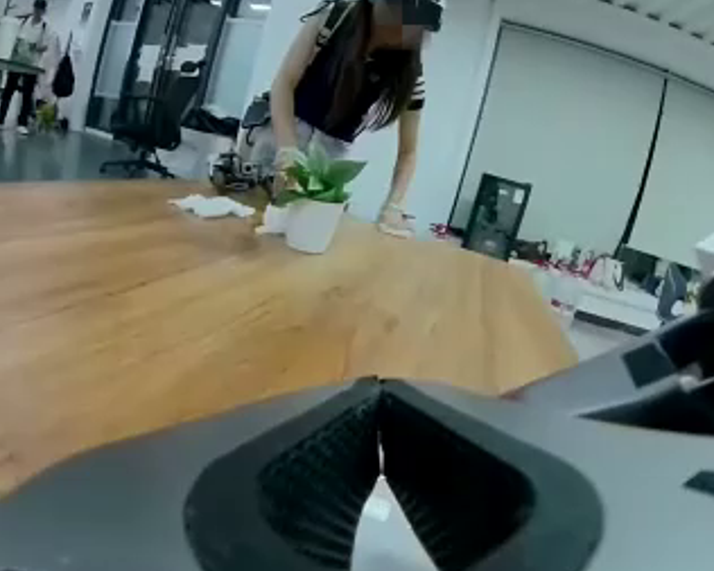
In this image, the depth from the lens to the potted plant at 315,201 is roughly 0.56 m.
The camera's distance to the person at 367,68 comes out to 0.84 m.
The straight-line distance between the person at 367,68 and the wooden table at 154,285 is 0.82 m.
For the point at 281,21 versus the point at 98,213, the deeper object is the point at 281,21.
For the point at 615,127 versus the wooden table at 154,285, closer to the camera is the wooden table at 154,285.
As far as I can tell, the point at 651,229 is 2.75 m from the camera.
